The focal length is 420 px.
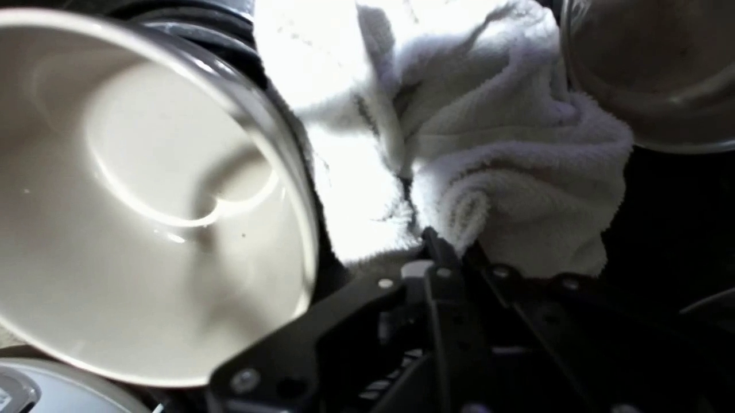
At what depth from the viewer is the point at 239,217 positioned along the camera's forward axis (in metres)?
0.23

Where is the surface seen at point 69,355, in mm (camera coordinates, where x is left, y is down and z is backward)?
(134, 66, -187)

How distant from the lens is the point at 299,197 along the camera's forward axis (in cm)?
13.8

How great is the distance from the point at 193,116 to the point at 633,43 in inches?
8.01

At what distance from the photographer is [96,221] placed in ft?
0.71

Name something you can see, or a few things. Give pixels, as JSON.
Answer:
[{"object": "see-through glass", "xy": [660, 69]}, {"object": "towel", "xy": [516, 140]}]

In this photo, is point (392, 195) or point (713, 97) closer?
point (392, 195)

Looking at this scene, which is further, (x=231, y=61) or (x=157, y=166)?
(x=157, y=166)

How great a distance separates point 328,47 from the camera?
0.489 feet

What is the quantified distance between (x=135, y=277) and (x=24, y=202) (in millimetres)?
59

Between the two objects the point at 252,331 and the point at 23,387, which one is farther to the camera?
the point at 23,387

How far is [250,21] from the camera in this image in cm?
19.4

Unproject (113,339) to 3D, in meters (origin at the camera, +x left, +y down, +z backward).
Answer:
(0.120, 0.062, -0.197)

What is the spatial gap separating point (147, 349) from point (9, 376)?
0.835 feet

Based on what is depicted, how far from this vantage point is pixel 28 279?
18.9cm

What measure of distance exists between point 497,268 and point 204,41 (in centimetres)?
16.5

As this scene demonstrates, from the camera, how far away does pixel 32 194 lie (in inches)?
7.65

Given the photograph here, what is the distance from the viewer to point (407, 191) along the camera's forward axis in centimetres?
16.1
